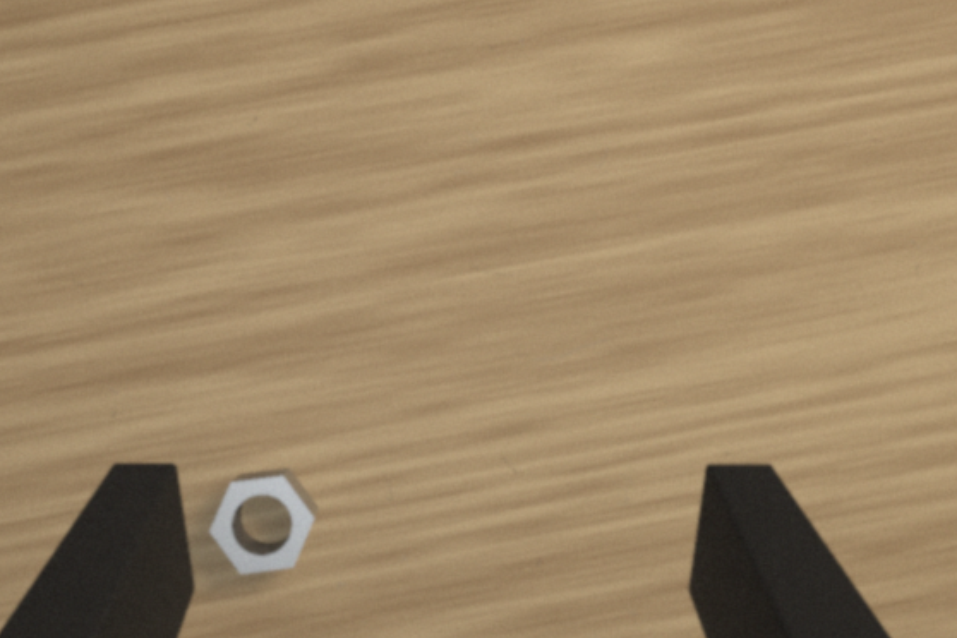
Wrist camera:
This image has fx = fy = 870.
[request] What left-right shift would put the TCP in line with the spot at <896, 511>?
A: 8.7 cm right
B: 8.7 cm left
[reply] A
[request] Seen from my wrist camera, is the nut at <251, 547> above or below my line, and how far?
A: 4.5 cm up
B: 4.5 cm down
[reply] B
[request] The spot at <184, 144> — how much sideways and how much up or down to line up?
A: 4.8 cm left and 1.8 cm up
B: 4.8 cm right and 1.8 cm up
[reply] A
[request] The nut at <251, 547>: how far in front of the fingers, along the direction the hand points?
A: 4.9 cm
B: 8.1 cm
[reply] A
